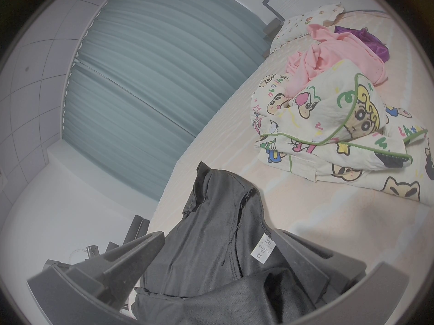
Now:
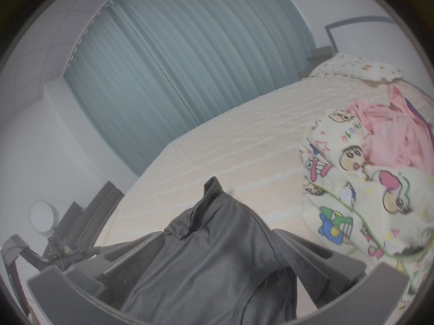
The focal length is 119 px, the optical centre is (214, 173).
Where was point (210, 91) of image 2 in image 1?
[193, 105]
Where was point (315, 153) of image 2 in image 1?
[257, 115]
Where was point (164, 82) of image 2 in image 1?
[153, 113]
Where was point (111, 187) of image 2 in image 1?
[140, 219]
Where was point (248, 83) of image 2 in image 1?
[222, 85]
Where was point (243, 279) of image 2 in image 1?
[230, 214]
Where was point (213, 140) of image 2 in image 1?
[206, 144]
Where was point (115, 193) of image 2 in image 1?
[144, 223]
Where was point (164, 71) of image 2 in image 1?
[149, 104]
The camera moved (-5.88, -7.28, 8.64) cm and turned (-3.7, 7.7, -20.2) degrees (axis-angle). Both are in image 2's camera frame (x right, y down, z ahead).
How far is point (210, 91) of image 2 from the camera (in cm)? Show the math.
Same point in image 1: (193, 105)
Lens distortion: too large to triangulate
Depth by eye ≈ 114.8 cm
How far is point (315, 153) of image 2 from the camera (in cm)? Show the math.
Same point in image 1: (257, 115)
Lens distortion: too large to triangulate
Depth by eye ≈ 15.2 cm
